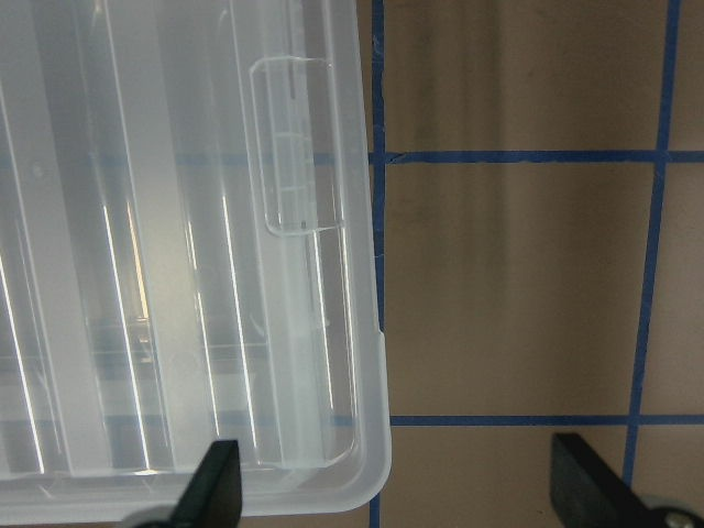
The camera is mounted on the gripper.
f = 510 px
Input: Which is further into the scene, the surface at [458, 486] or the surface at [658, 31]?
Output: the surface at [458, 486]
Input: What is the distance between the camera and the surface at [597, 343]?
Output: roughly 18 inches
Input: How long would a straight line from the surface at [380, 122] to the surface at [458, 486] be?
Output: roughly 14 inches
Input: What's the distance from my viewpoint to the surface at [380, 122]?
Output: roughly 17 inches
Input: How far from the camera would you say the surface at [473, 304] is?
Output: roughly 18 inches
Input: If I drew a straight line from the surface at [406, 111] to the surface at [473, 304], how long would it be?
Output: roughly 7 inches
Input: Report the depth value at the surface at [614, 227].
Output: roughly 17 inches
